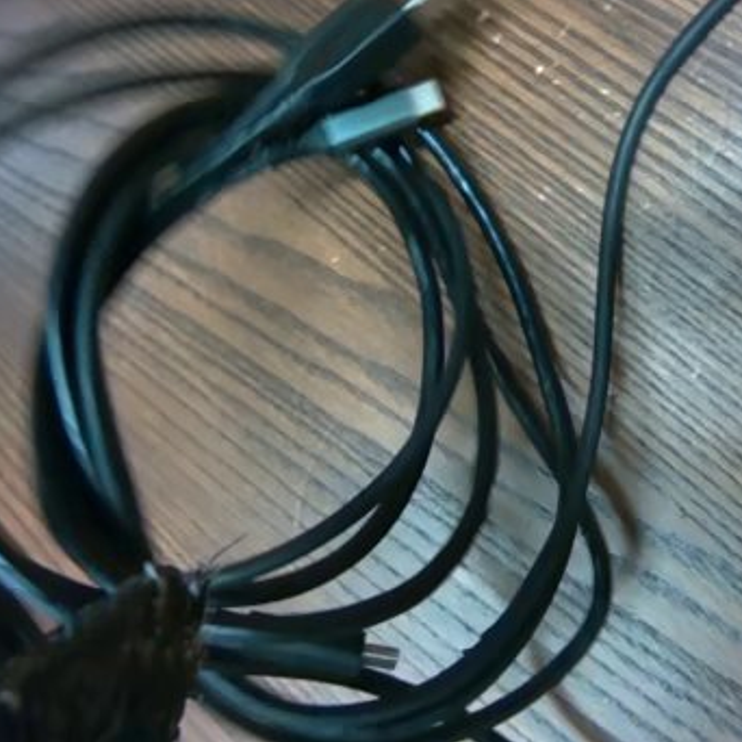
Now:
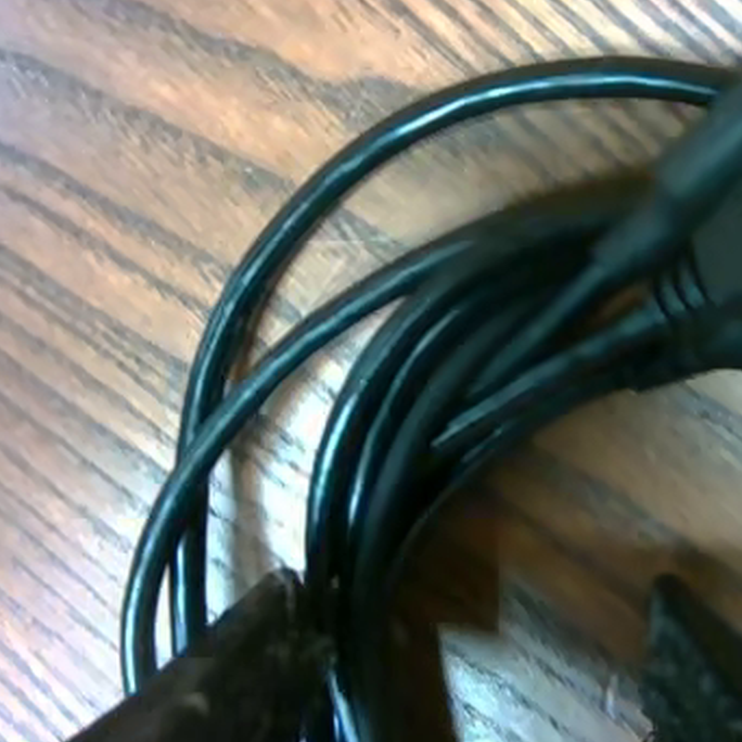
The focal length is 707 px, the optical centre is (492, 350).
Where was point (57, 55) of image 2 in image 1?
[69, 146]
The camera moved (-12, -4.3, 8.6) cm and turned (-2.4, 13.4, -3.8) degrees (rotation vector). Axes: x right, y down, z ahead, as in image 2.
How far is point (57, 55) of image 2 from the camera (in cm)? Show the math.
Same point in image 1: (69, 146)
Lens distortion: small
With the camera's turn undone = (69, 146) rotated by (2.4, -13.4, 3.8) degrees = (-187, 29)
Shift in x = -187 - 57 = -244 px
Pixels from centre = -187 - 492 = -679 px
Depth = (focal length · move right - pixels from centre · move ahead) / shift = (707 · (-12) - (-679) · 8.6) / (-244) = (-8484 - (-5839.4)) / (-244) = -2644.6 / (-244) = 10.8 cm
